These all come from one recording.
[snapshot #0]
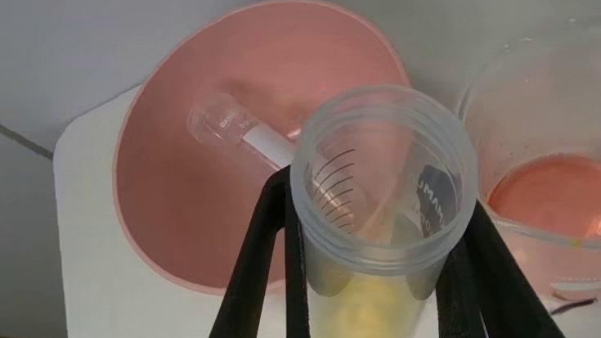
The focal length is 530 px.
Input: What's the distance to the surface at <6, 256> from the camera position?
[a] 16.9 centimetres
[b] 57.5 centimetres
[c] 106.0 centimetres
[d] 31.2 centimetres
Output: b
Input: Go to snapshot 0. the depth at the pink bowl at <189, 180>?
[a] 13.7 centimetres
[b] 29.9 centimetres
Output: b
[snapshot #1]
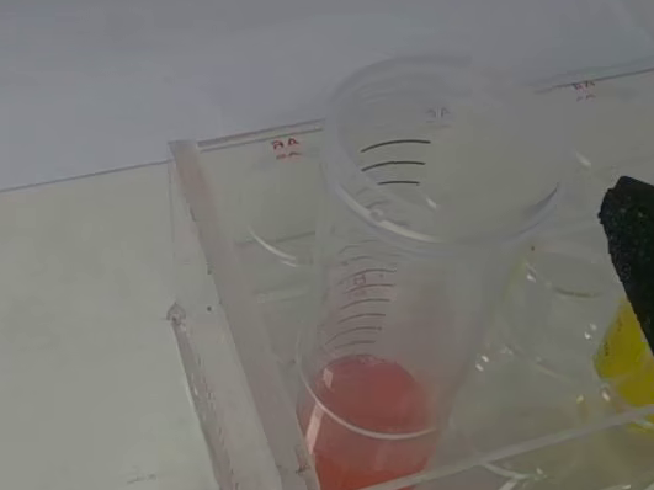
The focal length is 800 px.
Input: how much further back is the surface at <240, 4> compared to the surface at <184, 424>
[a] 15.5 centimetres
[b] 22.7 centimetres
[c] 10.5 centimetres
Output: c
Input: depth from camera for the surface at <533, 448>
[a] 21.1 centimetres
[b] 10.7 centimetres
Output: a
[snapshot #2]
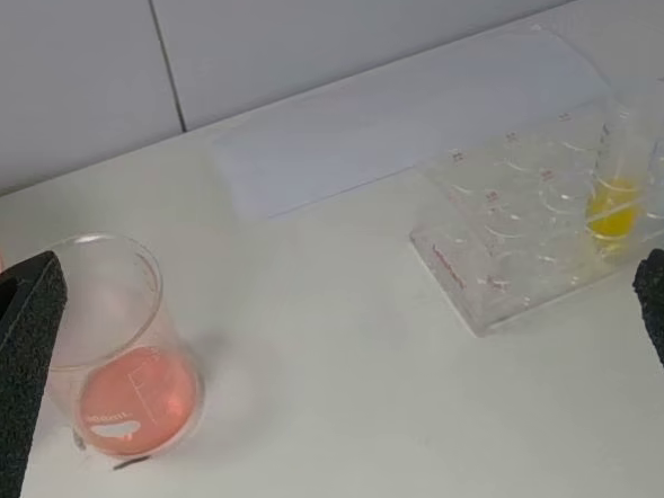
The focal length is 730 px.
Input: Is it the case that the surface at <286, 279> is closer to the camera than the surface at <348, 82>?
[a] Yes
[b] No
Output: a
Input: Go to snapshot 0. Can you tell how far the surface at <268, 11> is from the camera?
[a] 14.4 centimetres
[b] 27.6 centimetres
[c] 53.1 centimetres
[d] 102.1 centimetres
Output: b
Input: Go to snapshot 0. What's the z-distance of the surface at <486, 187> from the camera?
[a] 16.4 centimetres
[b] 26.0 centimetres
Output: b
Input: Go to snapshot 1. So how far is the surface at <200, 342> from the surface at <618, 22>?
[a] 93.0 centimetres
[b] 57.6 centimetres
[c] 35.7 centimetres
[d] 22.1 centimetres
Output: d
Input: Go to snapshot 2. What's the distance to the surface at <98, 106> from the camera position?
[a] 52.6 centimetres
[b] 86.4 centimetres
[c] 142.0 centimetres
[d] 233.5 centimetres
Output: a
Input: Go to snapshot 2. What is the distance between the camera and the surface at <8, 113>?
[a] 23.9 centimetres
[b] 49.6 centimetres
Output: b
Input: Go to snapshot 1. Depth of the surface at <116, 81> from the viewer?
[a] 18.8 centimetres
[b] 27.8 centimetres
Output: b
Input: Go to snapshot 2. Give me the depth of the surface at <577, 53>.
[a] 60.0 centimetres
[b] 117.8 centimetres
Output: a
